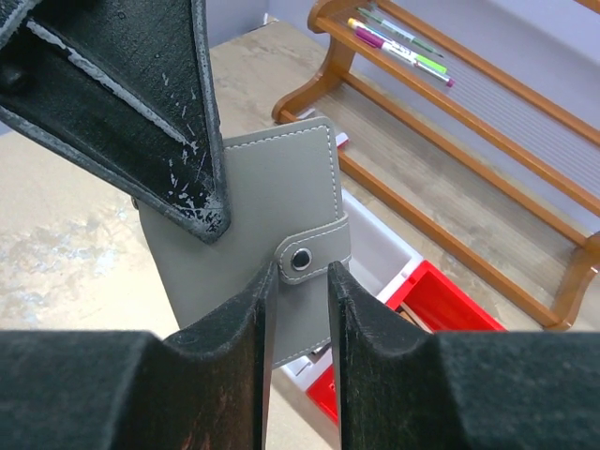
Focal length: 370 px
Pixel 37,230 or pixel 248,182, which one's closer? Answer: Pixel 248,182
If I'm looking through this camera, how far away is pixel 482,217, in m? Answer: 0.561 m
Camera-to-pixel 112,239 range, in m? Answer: 0.420 m
